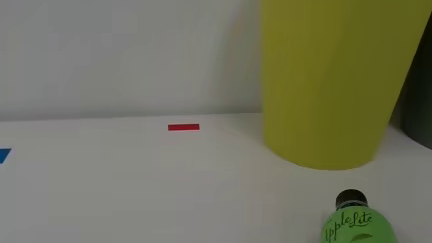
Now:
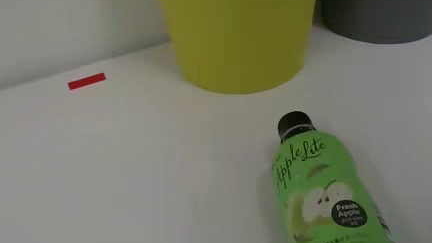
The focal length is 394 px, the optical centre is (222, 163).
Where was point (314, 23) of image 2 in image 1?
[392, 127]
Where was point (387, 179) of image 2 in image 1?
out of view
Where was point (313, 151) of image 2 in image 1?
[361, 221]
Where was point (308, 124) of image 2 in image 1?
[363, 202]
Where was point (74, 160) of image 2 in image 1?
[158, 184]
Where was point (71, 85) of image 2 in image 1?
[170, 127]
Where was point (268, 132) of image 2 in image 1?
[327, 205]
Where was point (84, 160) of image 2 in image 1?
[166, 186]
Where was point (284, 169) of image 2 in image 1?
[332, 231]
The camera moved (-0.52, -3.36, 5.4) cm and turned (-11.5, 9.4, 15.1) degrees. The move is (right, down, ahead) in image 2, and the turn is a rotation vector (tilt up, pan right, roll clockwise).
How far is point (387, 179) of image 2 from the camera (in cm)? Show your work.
Match in image 1: out of view, so can't triangulate
Estimated depth ≈ 33.7 cm
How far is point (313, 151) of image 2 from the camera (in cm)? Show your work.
Match in image 1: (361, 221)
Lens distortion: small
Without the rotation = (361, 221) rotated by (11.5, -9.4, -15.1) degrees = (292, 113)
Shift in y = 113 - 151 = -38 px
Pixels from centre = 113 - 163 = -50 px
Depth = (focal length · move down - pixels from centre · move ahead) / shift = (394 · (-3.36) - (-50) · 5.4) / (-38) = (-1323.84 - (-270)) / (-38) = -1053.84 / (-38) = 27.7 cm
